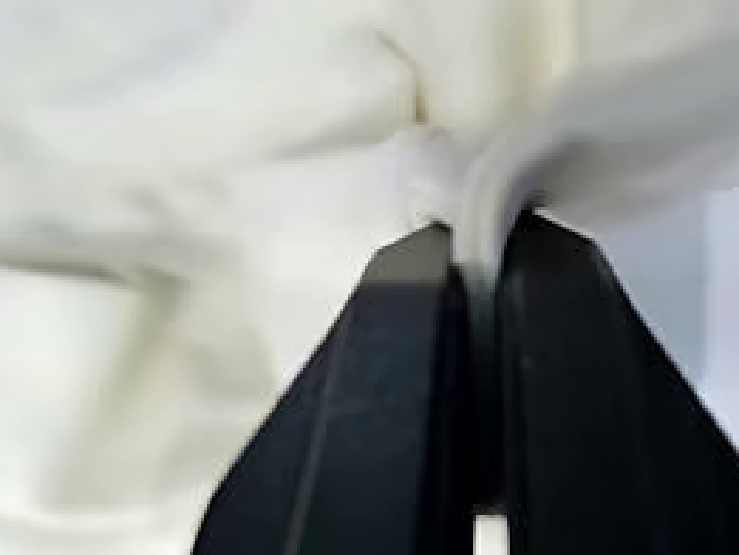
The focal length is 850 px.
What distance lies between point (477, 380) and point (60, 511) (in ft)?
0.35

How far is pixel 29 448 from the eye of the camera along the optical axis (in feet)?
0.55

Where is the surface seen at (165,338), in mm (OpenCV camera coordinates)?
(-37, 11, 174)

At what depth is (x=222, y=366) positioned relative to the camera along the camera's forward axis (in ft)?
0.55

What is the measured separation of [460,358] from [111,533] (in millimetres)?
107

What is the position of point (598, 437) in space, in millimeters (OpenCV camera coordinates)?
(17, 12, 61)

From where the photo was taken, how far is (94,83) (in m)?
0.20

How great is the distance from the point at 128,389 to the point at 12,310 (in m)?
0.03

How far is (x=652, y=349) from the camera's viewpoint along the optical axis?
2.67 inches

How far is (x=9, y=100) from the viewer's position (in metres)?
0.21

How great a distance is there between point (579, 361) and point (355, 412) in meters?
0.02

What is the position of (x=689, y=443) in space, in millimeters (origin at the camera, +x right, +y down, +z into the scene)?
(24, 12, 61)

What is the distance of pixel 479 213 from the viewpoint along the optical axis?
0.08 m

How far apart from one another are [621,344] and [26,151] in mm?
163

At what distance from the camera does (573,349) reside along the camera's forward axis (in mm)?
68

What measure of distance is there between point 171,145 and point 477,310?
0.12 metres

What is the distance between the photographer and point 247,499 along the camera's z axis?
0.215ft

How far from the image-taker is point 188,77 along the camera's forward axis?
0.639ft
